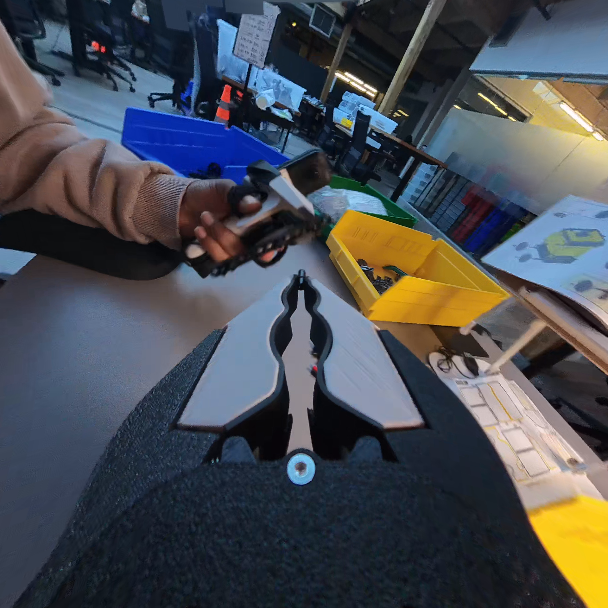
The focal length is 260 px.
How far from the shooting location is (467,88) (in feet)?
15.918

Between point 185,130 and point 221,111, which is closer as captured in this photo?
point 185,130

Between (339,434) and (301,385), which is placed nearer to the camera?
(339,434)

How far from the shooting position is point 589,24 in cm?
318.5

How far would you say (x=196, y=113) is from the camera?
8.806ft

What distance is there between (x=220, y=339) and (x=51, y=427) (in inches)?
7.16

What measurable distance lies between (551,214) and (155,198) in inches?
19.17

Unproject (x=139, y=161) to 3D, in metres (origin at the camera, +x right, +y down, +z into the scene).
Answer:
(-0.183, -0.159, 0.284)

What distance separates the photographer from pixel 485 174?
13.931 feet

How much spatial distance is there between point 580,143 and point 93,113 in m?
5.556

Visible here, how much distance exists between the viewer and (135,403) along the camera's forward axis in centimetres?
20.6

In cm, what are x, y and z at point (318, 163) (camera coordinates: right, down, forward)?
(1.7, -16.8, 30.6)

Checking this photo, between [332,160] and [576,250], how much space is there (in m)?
4.959

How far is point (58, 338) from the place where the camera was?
21.9 centimetres

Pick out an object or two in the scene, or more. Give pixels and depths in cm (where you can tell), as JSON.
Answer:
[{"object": "open booklet", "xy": [559, 250], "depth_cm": 29.7}, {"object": "tan sleeve", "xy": [75, 184], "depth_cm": 26.4}, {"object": "blue bin", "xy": [194, 144], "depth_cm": 56.2}, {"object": "small black pin", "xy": [300, 275]}, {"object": "green bin", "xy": [371, 197], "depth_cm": 71.0}, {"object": "yellow bin", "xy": [424, 279]}]

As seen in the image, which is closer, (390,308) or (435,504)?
(435,504)

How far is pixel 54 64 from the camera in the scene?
296.5 cm

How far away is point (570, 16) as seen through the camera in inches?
133.22
